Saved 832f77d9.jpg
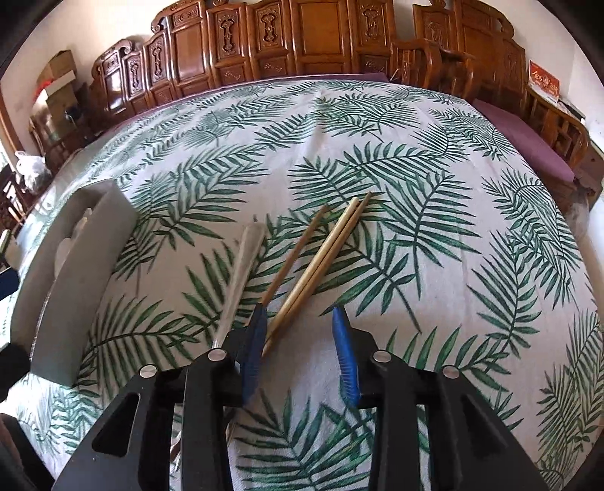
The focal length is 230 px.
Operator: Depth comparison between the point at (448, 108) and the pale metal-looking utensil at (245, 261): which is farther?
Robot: The point at (448, 108)
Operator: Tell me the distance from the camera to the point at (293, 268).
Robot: 5.9 in
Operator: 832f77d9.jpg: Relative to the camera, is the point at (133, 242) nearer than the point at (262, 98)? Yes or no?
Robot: Yes
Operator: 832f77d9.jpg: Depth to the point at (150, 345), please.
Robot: 5.0 in
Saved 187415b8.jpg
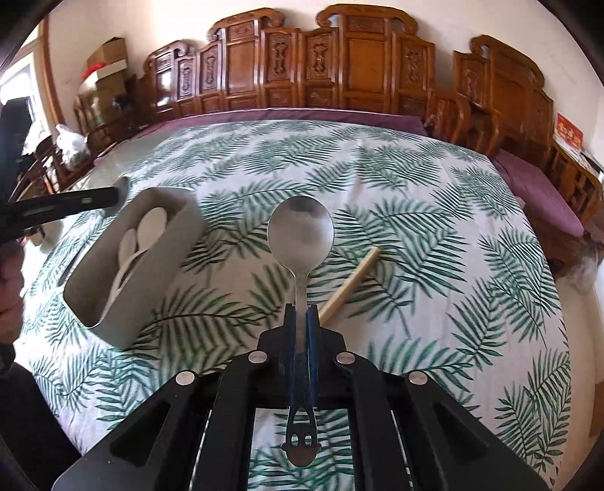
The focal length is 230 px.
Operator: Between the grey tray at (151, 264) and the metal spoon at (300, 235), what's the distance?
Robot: 6.4 in
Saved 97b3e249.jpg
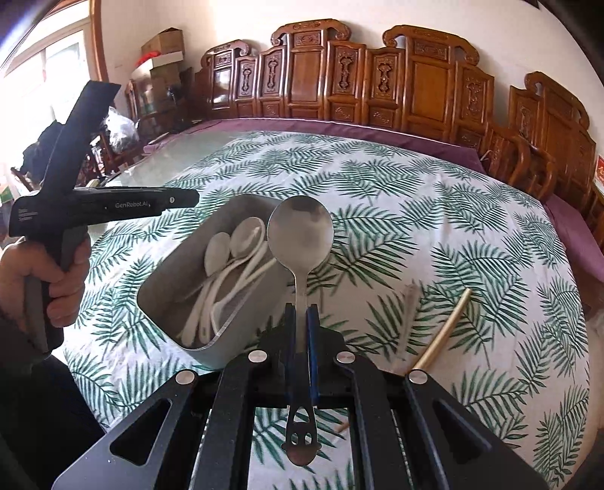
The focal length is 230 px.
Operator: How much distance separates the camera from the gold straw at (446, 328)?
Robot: 7.7 in
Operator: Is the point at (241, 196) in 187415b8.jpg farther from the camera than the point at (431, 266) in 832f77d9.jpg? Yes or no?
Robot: Yes
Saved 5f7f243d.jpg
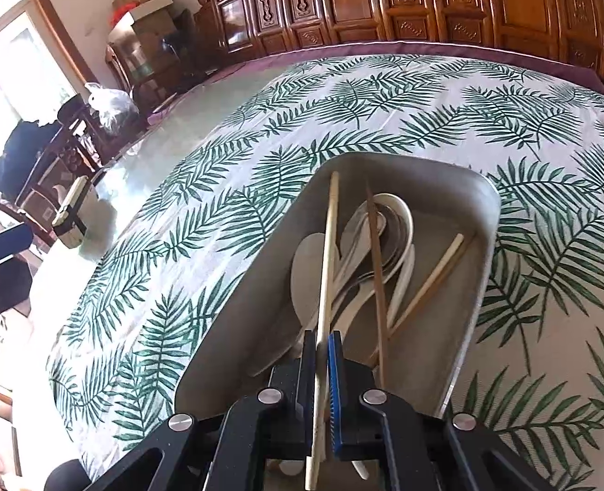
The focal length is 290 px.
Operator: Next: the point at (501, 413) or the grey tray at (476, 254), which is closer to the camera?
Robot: The point at (501, 413)
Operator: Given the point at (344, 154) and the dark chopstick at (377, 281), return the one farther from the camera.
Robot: The point at (344, 154)
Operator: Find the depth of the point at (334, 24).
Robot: 38.7 in
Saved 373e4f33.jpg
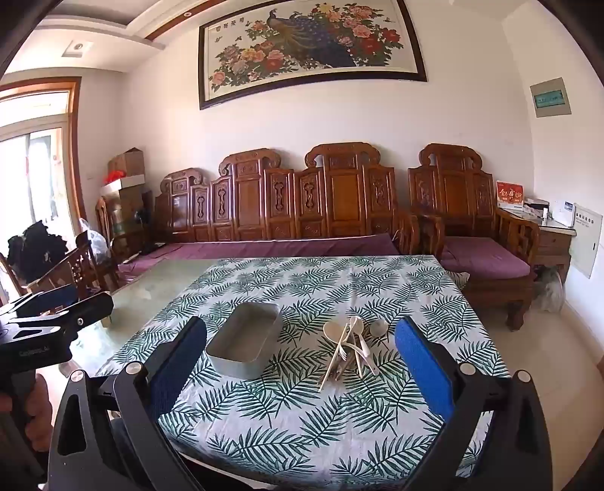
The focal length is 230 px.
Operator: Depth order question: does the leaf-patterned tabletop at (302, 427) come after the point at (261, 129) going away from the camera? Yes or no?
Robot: No
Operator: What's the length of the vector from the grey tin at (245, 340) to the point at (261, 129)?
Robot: 60.5 in
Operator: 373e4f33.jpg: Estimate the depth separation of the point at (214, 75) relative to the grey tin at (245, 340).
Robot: 34.7 in
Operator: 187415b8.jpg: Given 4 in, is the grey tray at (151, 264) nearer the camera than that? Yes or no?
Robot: No
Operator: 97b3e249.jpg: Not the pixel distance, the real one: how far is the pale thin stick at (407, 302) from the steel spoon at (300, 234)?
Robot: 6.4 in
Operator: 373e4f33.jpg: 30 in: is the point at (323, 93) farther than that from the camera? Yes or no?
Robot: Yes
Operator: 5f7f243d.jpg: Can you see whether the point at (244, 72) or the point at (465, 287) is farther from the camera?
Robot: The point at (244, 72)
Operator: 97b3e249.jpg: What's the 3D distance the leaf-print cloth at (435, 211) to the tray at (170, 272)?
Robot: 15.8 in
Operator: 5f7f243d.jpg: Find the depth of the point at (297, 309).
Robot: 7.1 in
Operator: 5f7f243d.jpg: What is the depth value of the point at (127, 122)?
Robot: 54.1 in
